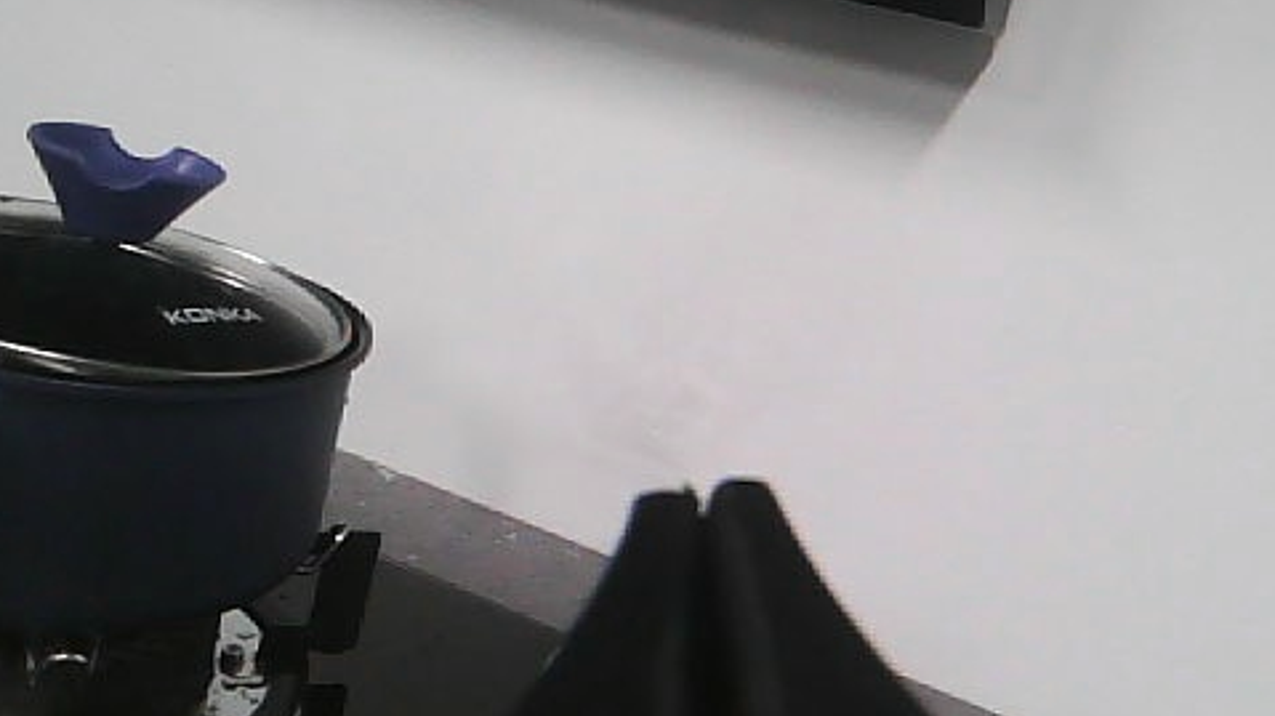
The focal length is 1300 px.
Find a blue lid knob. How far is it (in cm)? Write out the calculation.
Location: (115, 195)
Edge pixels: (104, 238), (126, 153)
Span in pixels = √((126 − 104)² + (238 − 153)²) = 88 px
True span ≈ 2.9 cm
Depth = focal length × true span ÷ span in pixels = 1300 × 2.9 ÷ 88 = 42.8 cm
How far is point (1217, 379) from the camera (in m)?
0.571
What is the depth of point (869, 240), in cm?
62.5
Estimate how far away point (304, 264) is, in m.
0.749
